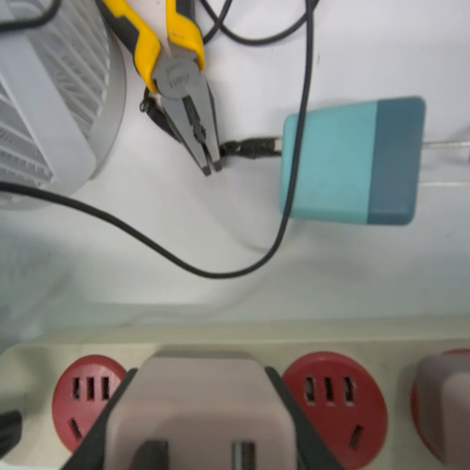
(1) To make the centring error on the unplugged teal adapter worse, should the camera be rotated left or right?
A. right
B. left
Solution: B. left
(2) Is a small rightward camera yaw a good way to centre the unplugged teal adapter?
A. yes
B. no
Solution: A. yes
